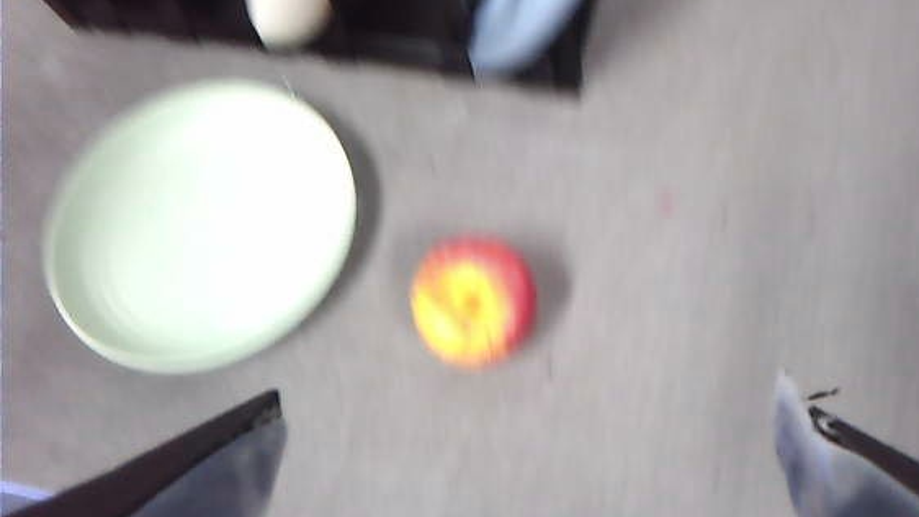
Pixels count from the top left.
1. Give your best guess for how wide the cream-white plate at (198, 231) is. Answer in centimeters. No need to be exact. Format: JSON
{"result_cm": 20}
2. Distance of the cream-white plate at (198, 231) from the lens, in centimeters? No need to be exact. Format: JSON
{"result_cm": 49}
